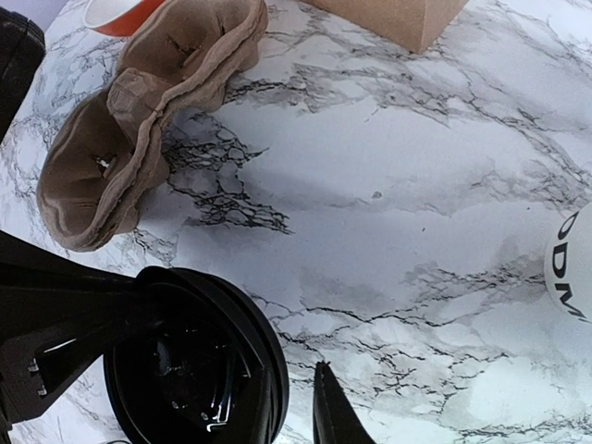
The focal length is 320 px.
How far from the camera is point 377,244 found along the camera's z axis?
17.5 cm

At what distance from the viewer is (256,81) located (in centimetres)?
22.1

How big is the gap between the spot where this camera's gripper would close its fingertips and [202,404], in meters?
0.050

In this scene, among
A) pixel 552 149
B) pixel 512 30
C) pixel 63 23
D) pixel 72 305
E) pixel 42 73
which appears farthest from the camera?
pixel 63 23

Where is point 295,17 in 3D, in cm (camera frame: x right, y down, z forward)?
(0.6, -16.7, 22.7)

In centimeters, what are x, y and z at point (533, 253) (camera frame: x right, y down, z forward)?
(14.4, 2.0, 14.9)

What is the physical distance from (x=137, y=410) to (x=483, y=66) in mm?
291

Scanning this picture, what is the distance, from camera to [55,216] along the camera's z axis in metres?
0.177

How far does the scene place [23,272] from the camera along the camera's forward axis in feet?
0.279

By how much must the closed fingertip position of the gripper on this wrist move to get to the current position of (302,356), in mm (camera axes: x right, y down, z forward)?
(7, 27, 78)

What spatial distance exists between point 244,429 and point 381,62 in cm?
22.2

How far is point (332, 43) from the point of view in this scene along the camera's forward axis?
0.696 feet

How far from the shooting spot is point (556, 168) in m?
0.153

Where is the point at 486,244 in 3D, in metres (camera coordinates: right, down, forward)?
(0.113, 0.014, 0.158)

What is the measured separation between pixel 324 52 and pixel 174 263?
0.605 ft

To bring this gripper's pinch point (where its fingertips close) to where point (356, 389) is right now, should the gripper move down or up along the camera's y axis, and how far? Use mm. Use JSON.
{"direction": "down", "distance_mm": 44}

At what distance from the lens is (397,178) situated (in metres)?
0.180

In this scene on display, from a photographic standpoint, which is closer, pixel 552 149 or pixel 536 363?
pixel 536 363

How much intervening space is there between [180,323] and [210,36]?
8.42 inches

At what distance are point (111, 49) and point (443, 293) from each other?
391 millimetres

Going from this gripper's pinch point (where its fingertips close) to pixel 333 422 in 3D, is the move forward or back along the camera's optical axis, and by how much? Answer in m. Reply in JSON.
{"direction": "back", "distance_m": 0.030}

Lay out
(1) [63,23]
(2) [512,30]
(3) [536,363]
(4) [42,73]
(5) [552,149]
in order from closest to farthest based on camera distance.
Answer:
(3) [536,363] < (5) [552,149] < (2) [512,30] < (4) [42,73] < (1) [63,23]

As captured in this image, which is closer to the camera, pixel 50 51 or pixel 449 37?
pixel 449 37

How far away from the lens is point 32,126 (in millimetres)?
306

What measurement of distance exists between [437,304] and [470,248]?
0.121 feet

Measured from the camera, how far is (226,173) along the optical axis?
210 mm

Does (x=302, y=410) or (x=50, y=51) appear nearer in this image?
(x=302, y=410)
